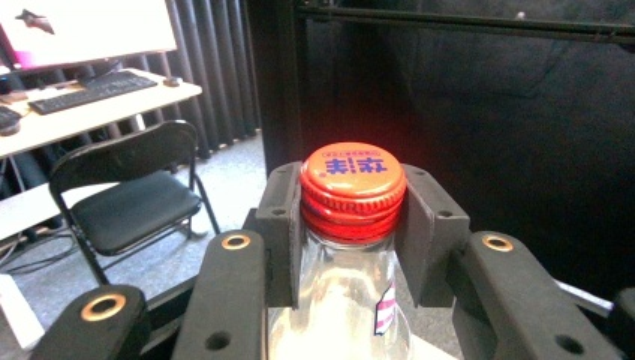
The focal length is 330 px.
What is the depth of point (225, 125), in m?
2.399
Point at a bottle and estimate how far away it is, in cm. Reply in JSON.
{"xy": [346, 251], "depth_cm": 9.2}
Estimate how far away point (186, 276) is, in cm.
145.4
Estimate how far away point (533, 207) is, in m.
1.104
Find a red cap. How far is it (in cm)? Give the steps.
Pixel: (351, 174)
Edges: (303, 193), (403, 193)
Size in pixels = 403 - 303 = 100 px
Physical size ~ 2.8 cm
Depth = focal length * physical size / size in pixels = 330 * 2.8 / 100 = 9.2 cm
